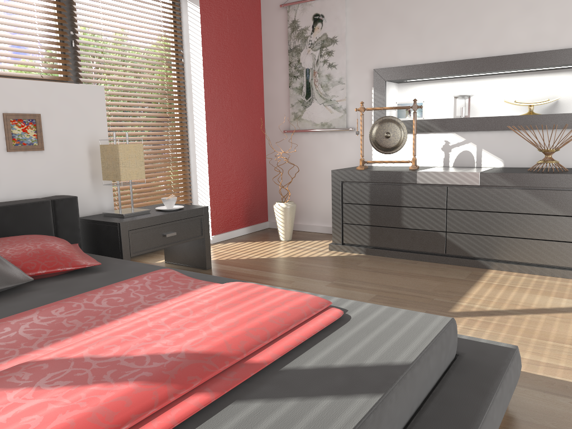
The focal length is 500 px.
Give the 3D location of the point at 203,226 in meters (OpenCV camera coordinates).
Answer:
(-0.54, 0.08, 3.23)

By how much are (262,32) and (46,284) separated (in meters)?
3.26

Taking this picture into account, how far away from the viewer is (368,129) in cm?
405

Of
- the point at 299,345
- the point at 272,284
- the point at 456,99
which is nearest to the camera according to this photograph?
the point at 299,345

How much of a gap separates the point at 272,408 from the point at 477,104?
3.38 m

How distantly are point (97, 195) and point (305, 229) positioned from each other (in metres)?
1.99

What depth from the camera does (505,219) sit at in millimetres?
3038

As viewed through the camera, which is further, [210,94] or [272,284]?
[210,94]

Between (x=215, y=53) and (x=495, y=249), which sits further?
(x=215, y=53)

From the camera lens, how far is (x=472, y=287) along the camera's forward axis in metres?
2.77

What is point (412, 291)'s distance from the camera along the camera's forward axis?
2.72m

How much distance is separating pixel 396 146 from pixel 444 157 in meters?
0.42

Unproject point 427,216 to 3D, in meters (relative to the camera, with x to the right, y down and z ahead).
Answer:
(0.95, 0.01, 3.31)

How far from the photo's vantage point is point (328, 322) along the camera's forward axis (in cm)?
143

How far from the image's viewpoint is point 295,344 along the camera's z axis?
50.6 inches

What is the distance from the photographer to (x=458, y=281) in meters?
2.88

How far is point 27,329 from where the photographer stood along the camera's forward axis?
1400mm

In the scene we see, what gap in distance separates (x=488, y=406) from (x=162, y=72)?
3.35 m

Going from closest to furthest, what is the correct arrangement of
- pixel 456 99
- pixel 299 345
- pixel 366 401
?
pixel 366 401 < pixel 299 345 < pixel 456 99

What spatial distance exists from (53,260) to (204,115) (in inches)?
85.4

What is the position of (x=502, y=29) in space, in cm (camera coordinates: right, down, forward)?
(148, -127, 340)

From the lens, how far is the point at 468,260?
3.18 metres

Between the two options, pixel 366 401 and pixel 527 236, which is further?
pixel 527 236
